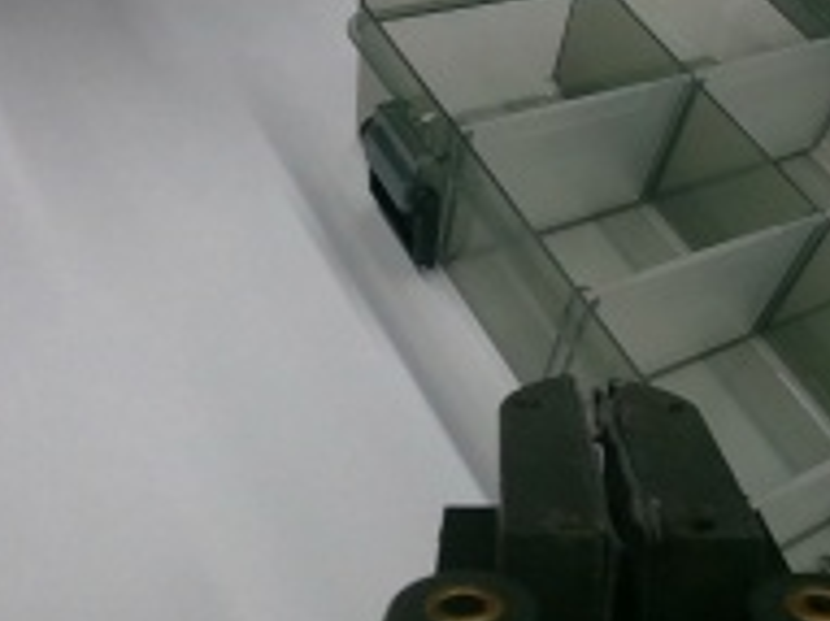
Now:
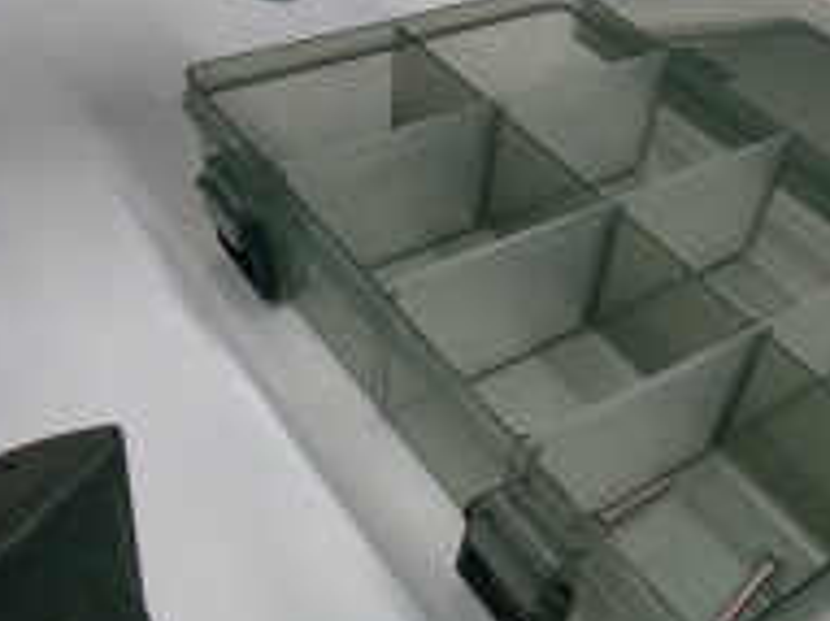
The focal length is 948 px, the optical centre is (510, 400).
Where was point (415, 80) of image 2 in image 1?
[593, 25]
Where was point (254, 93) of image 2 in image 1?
[425, 24]
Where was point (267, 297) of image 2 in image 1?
[420, 262]
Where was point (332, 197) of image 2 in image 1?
[509, 164]
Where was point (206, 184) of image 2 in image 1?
[373, 132]
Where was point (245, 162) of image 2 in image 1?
[426, 117]
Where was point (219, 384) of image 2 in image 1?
[366, 357]
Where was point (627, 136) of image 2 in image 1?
[812, 116]
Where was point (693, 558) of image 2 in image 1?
out of view
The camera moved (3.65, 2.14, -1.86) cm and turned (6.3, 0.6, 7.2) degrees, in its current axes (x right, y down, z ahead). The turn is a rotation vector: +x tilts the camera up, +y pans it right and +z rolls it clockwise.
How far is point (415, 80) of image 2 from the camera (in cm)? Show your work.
Match in image 1: (593, 25)
Lens distortion: small
Corrected for the turn = (593, 25) rotated by (-6.3, -0.6, -7.2) degrees = (541, 134)
Disparity in x = 541 − 415 = 126 px
Pixels from centre = 541 − 510 = 31 px
Depth = (focal length × move right − pixels from centre × move ahead) / disparity = (948 × 3.65 − 31 × (-1.86)) / 126 = (3460.2 − (-57.66)) / 126 = 3517.86 / 126 = 27.9 cm
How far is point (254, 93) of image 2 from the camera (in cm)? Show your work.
Match in image 1: (425, 24)
Lens distortion: small
Corrected for the turn = (425, 24) rotated by (-6.3, -0.6, -7.2) degrees = (380, 153)
Disparity in x = 380 − 254 = 126 px
Pixels from centre = 380 − 510 = -130 px
Depth = (focal length × move right − pixels from centre × move ahead) / disparity = (948 × 3.65 − (-130) × (-1.86)) / 126 = (3460.2 − 241.8) / 126 = 3218.4 / 126 = 25.5 cm
